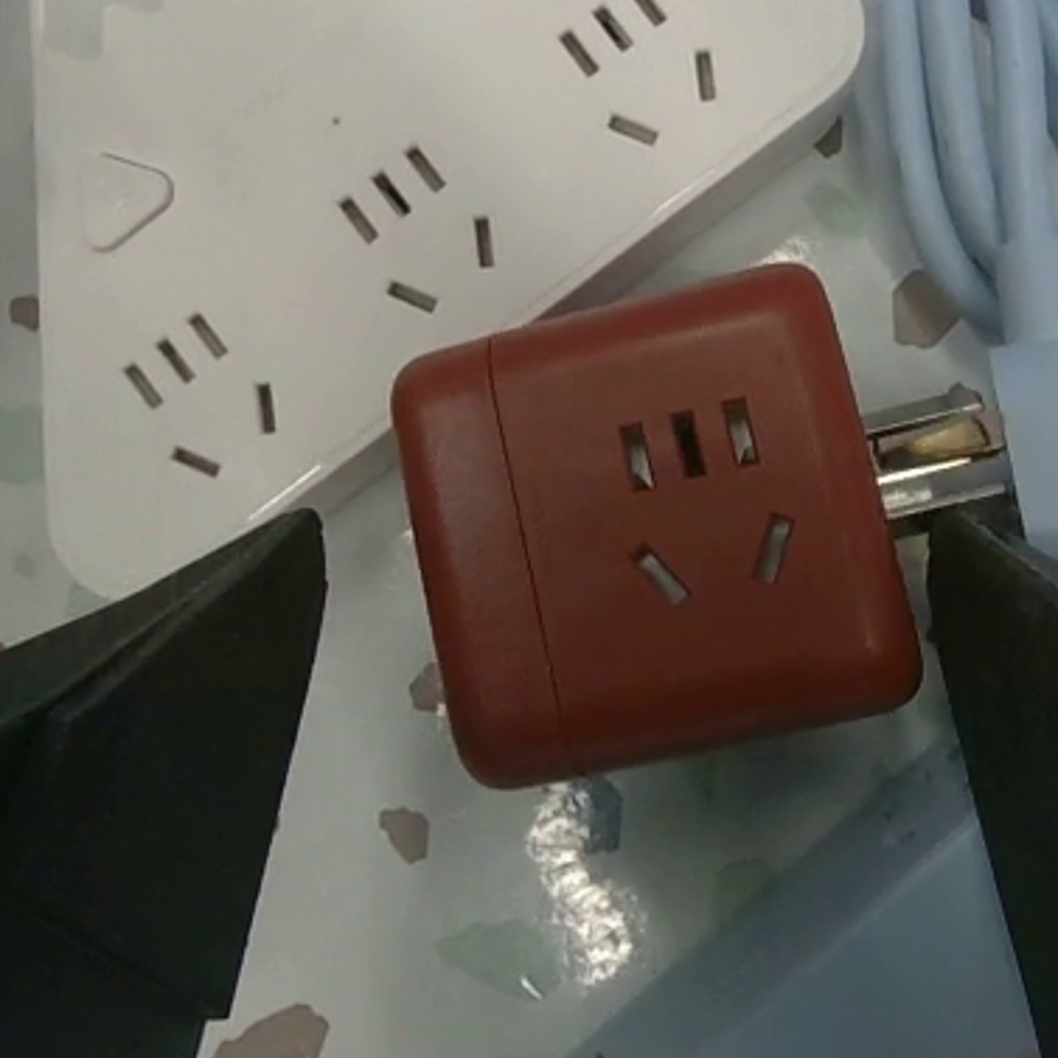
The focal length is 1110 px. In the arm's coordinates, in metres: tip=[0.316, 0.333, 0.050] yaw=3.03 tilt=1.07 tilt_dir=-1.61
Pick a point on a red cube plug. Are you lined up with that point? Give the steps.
Red cube plug: at (655, 517)
Where the gripper would land if lowered vertically: (623, 539)
Offset right in the image ≈ 0.007 m
Offset up in the image ≈ 0.001 m
Image right, in the arm's axes = (cos(yaw), sin(yaw)) = (cos(3.03), sin(3.03)) = (-0.994, 0.111)
Image up, in the arm's axes = (-sin(yaw), cos(yaw)) = (-0.111, -0.994)
Move = offset right · image right + offset up · image up = 0.007 · (-0.994, 0.111) + 0.001 · (-0.111, -0.994) = (-0.007, 0.000) m
Target = tip + move = (0.316, 0.333) + (-0.007, 0.000) = (0.309, 0.333) m
Distance to move = √((-0.007)² + 0.000²) = 0.007 m
Lined up (within 0.02 m)? 0.007 < 0.02, so yes
